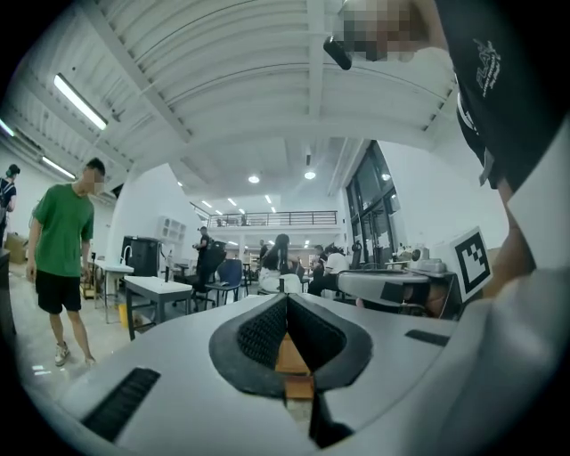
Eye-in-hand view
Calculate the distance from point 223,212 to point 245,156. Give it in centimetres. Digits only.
367
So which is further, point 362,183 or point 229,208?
point 229,208
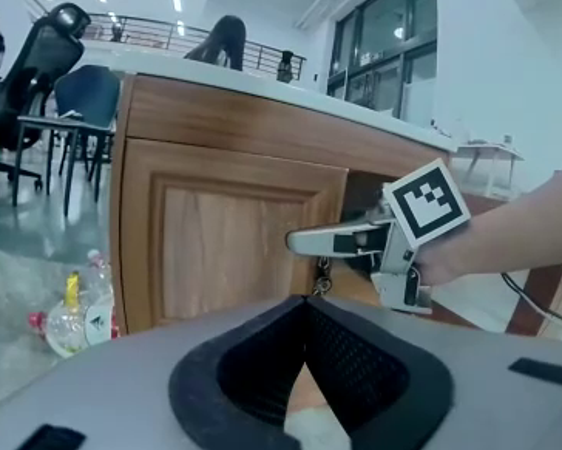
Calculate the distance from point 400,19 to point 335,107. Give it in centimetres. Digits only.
486
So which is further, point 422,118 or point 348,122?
point 422,118
